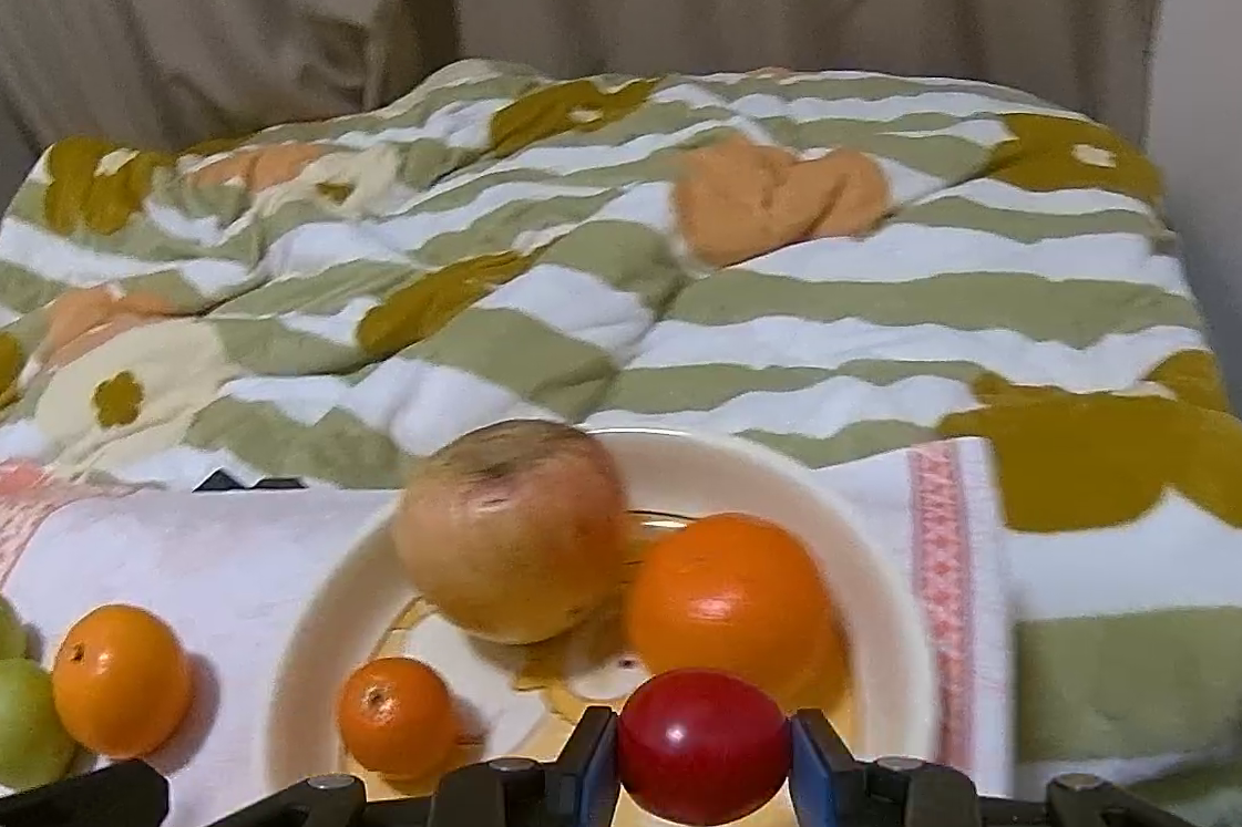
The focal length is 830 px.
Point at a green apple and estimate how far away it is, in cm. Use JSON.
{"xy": [7, 637], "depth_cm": 27.5}
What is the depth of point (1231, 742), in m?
0.36
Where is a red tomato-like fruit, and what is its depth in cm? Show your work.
Location: (701, 742)
Edges: (704, 670), (704, 826)
Size in the image = 826 − 670 = 156 px
Physical size ≈ 2.6 cm
Distance from the camera = focal length × physical size ÷ size in the image = 830 × 2.6 ÷ 156 = 13.8 cm
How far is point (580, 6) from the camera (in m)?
1.15
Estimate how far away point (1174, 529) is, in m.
0.37
